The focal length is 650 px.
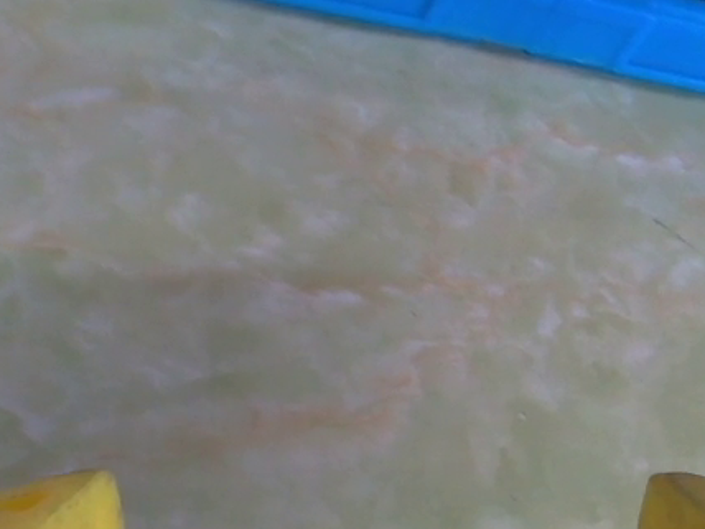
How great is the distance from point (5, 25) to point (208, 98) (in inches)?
3.18

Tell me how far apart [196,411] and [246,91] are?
12.7 cm

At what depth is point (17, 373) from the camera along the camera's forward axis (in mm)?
205

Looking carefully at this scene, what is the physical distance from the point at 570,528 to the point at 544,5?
0.192 m

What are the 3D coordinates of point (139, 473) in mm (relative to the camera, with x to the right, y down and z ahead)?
(-66, 65, 202)

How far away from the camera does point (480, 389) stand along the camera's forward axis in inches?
9.20

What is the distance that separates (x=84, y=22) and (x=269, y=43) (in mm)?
72

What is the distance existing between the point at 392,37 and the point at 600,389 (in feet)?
0.565

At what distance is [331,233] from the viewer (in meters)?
0.245

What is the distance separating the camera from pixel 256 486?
0.679 feet

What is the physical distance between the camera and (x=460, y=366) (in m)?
0.235

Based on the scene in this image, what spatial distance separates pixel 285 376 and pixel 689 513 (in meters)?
0.157

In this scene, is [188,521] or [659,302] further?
[659,302]

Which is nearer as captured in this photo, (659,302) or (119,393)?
(119,393)

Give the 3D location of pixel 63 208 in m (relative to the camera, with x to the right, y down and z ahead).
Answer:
(-0.101, -0.020, 0.228)

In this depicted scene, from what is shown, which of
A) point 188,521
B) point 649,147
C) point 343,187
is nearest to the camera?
point 188,521

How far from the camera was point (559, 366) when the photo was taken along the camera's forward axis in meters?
0.243

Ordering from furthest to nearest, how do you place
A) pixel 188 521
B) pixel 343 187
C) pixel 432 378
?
pixel 343 187 → pixel 432 378 → pixel 188 521

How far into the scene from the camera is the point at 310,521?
20.6cm

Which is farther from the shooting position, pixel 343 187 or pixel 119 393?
pixel 343 187

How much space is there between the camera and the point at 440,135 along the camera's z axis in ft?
0.889

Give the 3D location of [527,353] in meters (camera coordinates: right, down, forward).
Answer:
(0.066, 0.034, 0.243)

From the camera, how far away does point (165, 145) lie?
0.244 metres
